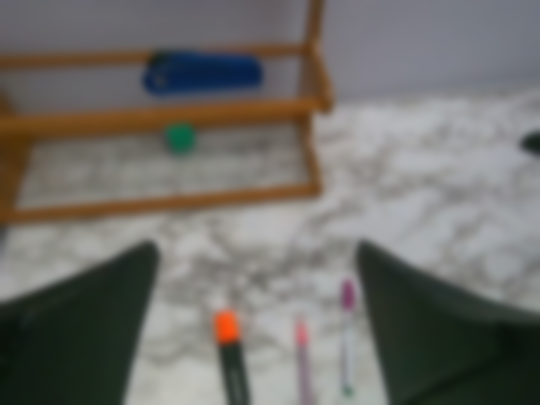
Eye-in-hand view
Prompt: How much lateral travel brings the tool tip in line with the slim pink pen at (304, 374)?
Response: Right 4.4 centimeters

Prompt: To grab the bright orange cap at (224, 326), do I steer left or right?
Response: Left

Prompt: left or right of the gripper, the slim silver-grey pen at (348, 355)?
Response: Right

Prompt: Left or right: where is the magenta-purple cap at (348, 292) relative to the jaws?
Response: Right

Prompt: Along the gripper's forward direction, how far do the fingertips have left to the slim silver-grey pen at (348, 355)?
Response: 3.9 centimeters

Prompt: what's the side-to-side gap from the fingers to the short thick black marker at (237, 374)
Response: Left 3.5 centimeters

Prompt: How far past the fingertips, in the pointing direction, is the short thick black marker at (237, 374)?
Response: 1.5 centimeters

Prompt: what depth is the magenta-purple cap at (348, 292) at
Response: 44.9 centimeters

